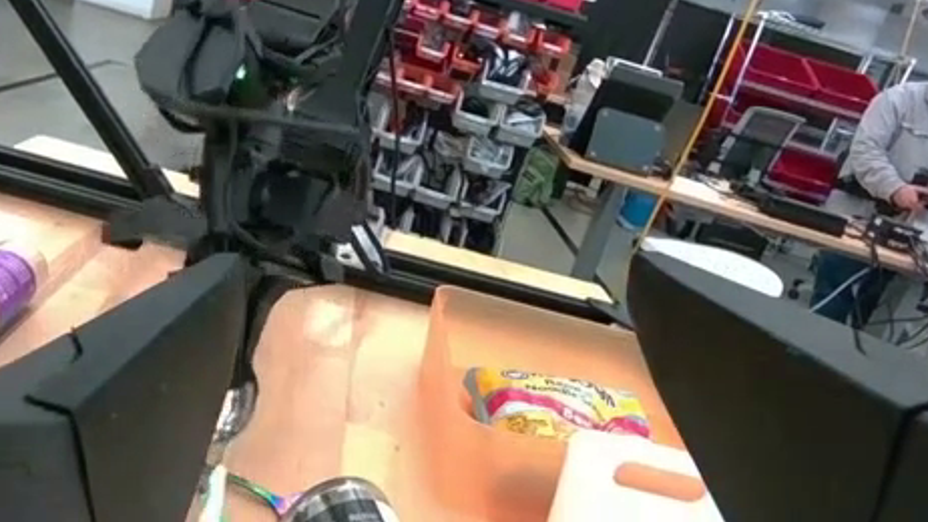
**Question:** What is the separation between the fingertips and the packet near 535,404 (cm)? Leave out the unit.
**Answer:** 38.2

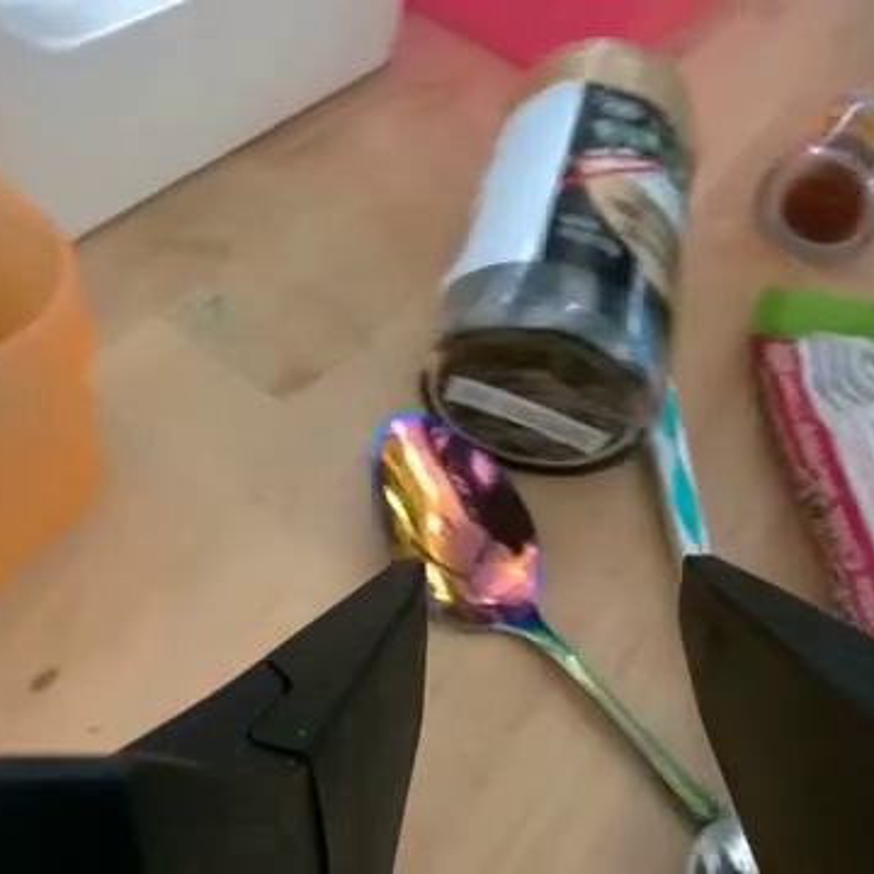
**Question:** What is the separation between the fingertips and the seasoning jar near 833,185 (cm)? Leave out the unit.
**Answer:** 20.3

